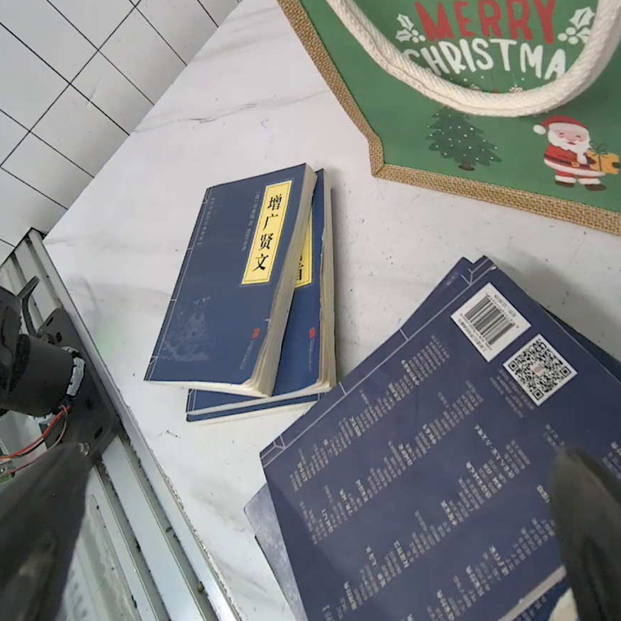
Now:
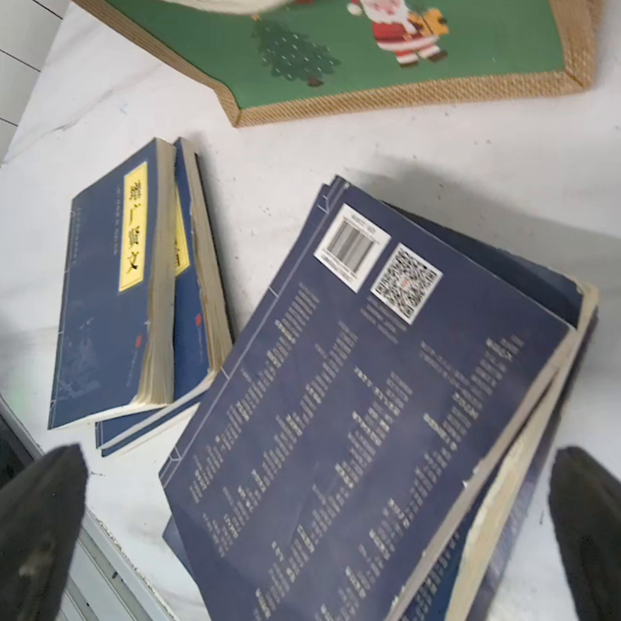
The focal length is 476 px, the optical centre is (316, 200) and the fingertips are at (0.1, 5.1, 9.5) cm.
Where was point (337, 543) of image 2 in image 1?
[432, 567]
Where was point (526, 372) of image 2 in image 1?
out of view
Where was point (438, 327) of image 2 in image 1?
[565, 416]
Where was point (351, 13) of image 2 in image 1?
[534, 130]
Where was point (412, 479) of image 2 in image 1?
[517, 536]
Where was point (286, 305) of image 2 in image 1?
[415, 350]
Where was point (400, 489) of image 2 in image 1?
[503, 541]
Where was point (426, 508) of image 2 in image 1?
[527, 564]
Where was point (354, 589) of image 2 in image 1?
[443, 611]
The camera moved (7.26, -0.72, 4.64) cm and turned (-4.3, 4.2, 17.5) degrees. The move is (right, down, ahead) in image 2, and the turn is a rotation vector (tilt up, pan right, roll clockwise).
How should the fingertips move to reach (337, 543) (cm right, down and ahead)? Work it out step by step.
Match in image 1: (432, 567)
Lens distortion: small
Corrected for the turn = (432, 567) rotated by (4.3, -4.2, -17.5) degrees = (483, 464)
Parallax in x = 483 − 337 = 146 px
Pixels from centre = 483 − 316 = 167 px
Depth = (focal length × move right − pixels from centre × move ahead) ÷ parallax = (476 × 7.26 − 167 × 4.64) ÷ 146 = (3455.76 − 774.88) ÷ 146 = 2680.88 ÷ 146 = 18.4 cm
Right of the camera ≈ 0.9 cm
Down from the camera ≈ 12.4 cm
Offset = (right, down, depth) − fingertips = (0.9, 12.4, 18.4) − (0.1, 5.1, 9.5) = (0.8, 7.3, 8.9) cm
Would closing now pinch that exact spot? no
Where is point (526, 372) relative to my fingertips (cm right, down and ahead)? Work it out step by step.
Match in image 1: out of view, so can't triangulate
Estimated depth ≈ 16.8 cm
Right of the camera ≈ 7.5 cm
Down from the camera ≈ 5.7 cm
Offset = (right, down, depth) − fingertips = (7.5, 5.7, 16.8) − (0.1, 5.1, 9.5) = (7.4, 0.6, 7.3) cm
Would closing now pinch that exact spot? no
